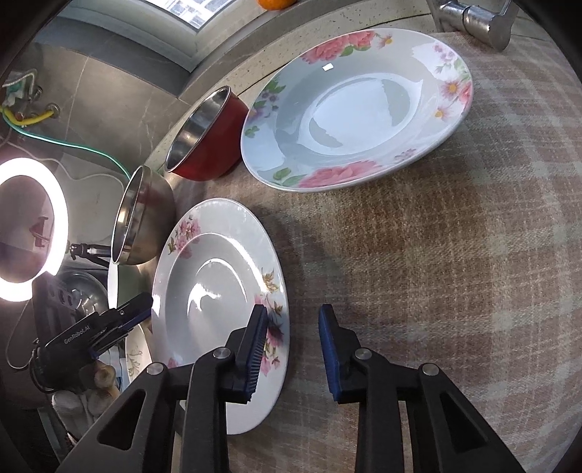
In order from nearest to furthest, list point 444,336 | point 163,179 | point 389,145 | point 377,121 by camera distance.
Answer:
1. point 444,336
2. point 389,145
3. point 377,121
4. point 163,179

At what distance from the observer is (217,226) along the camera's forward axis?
0.174m

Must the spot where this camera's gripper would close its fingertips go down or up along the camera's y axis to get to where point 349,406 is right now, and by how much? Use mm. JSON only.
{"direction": "down", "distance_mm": 55}

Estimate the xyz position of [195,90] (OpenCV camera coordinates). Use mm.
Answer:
(-186, -311, 318)

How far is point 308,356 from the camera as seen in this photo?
13.1cm

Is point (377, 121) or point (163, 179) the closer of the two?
point (377, 121)

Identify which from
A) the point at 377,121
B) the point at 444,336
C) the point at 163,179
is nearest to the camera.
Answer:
the point at 444,336

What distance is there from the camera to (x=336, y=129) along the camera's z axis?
0.148m

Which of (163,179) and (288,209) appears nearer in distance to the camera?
(288,209)

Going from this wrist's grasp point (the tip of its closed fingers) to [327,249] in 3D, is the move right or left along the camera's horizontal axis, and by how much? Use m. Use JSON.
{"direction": "right", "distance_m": 0.020}

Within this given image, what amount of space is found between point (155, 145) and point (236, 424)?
0.591 meters

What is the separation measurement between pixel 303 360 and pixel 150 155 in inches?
23.46

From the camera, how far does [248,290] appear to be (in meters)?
0.155

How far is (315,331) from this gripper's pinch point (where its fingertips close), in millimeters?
18

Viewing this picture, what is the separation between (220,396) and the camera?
62 millimetres

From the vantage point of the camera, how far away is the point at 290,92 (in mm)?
167

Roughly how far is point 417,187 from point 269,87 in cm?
16.2

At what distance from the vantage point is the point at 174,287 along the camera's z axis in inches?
8.47

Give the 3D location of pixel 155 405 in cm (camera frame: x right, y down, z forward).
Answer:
(-4.3, 4.8, 4.9)

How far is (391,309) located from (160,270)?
0.763 ft

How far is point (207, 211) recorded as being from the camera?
181 mm

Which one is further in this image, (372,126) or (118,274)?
(118,274)

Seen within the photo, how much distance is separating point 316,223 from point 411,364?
4.04 inches

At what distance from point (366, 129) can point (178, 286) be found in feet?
0.742

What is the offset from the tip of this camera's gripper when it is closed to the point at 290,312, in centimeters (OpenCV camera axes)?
(-0.2, 0.3, 1.5)

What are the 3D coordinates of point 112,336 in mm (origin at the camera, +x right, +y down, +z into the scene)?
(-173, 80, 152)

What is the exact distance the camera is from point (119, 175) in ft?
1.658
